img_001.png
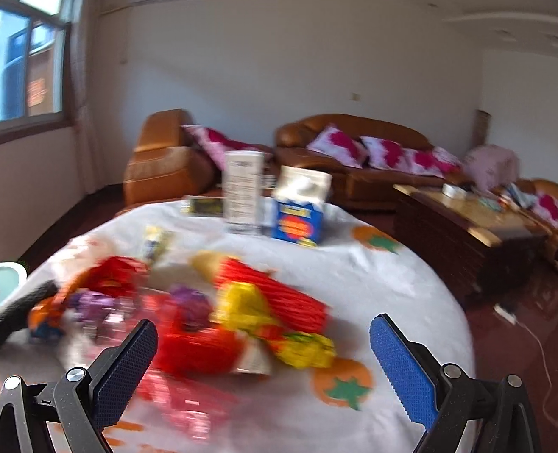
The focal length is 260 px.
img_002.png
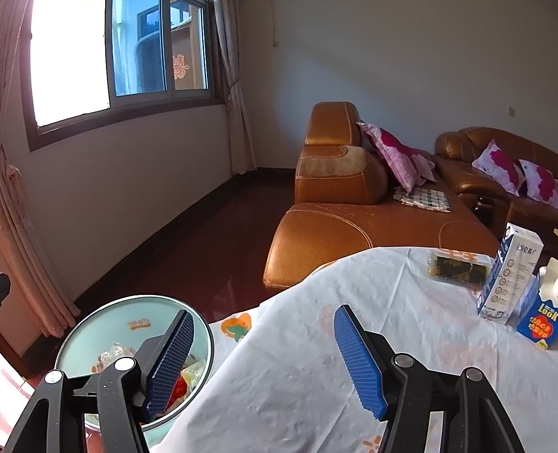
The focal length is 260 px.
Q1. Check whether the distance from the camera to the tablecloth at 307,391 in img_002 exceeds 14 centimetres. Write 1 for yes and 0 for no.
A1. 1

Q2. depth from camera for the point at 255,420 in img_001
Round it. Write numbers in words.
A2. fifteen centimetres

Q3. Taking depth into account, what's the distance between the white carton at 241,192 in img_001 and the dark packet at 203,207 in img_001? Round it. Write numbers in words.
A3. eleven centimetres

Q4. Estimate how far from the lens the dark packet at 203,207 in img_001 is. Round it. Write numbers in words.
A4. forty-seven centimetres

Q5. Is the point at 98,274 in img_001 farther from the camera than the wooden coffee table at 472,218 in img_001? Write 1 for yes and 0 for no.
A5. 0

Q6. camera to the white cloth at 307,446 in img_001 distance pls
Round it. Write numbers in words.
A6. thirteen centimetres

